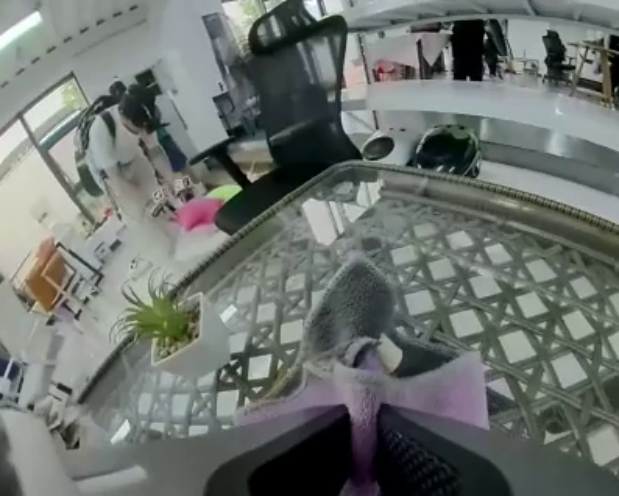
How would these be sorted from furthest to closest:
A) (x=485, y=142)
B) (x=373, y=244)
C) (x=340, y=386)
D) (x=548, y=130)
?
(x=485, y=142), (x=548, y=130), (x=373, y=244), (x=340, y=386)

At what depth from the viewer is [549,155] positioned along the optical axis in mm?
847

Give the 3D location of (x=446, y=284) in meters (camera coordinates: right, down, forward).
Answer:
(0.116, 0.029, 0.175)

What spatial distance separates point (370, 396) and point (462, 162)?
120.1 centimetres

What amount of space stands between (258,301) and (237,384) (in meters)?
0.086

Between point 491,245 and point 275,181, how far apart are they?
975 millimetres

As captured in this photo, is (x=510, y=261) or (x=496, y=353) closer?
(x=496, y=353)

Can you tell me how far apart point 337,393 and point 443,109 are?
986 millimetres

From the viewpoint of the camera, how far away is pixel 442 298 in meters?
0.168

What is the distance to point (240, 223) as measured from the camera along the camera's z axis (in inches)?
34.82

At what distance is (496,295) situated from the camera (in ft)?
0.485

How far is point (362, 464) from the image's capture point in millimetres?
74

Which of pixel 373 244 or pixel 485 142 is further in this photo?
pixel 485 142

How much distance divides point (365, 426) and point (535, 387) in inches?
4.80

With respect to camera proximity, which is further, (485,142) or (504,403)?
(485,142)

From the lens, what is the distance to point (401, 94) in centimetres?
96.9

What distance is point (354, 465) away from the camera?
2.95 inches

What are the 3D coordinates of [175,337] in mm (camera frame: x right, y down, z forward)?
(-103, 62, 163)

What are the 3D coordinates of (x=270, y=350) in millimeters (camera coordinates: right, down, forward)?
(-37, 87, 194)

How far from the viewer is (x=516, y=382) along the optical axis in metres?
0.096

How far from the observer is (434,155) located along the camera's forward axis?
100.2cm

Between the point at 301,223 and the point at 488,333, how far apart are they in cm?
25.5

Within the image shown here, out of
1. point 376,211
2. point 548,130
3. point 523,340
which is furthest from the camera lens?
point 548,130
